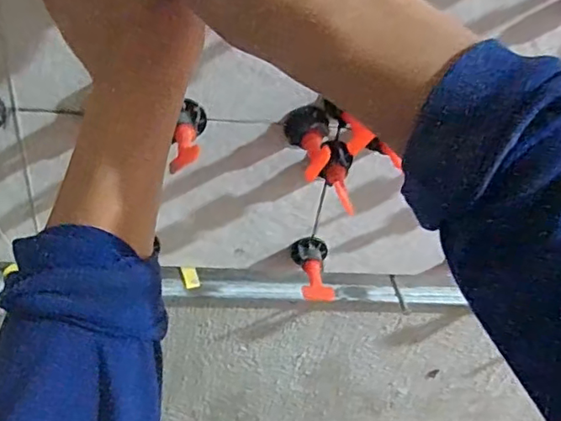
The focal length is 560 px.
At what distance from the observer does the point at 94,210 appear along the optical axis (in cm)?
25.2

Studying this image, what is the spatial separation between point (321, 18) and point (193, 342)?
1.511 ft

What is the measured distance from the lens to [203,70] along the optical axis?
1.266 ft

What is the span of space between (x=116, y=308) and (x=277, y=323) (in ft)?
1.24

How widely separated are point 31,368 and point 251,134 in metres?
0.25

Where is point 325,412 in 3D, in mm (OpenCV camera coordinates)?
(56, 265, 722)

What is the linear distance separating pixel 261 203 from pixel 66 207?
22.2 centimetres

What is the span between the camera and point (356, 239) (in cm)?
49.7

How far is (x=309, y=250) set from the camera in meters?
0.49

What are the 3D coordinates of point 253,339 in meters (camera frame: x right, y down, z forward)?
(-0.032, 0.145, 0.613)

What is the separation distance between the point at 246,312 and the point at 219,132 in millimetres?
235

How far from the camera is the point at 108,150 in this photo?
25.5 cm

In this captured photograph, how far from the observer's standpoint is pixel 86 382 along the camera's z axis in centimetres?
22.3

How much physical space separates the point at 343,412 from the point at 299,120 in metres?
0.46

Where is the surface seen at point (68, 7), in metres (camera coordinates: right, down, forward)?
(-0.105, -0.098, 0.272)

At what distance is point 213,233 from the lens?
0.47 m

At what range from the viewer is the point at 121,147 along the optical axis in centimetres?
25.5

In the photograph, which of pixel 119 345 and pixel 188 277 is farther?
pixel 188 277

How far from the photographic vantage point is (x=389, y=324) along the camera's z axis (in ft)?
2.02
